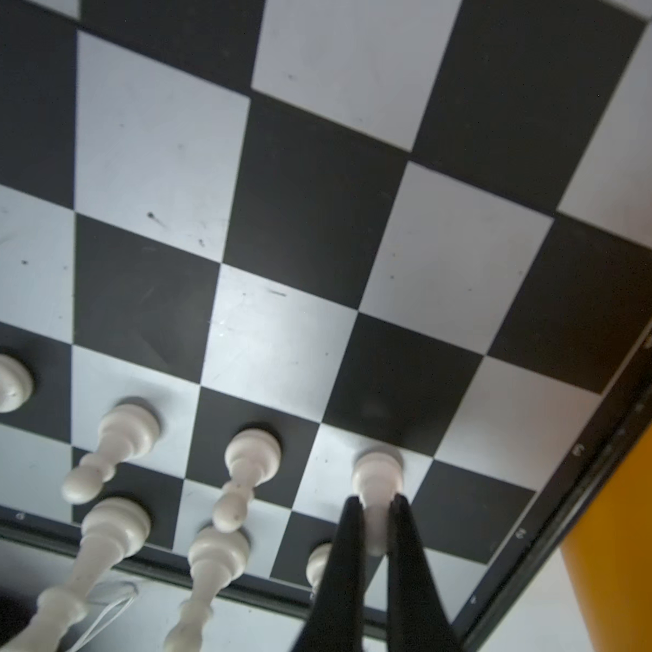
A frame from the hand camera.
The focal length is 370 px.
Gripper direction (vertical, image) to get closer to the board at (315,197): up.
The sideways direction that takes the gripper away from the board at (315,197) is right.
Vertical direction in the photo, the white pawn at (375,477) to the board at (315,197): up.
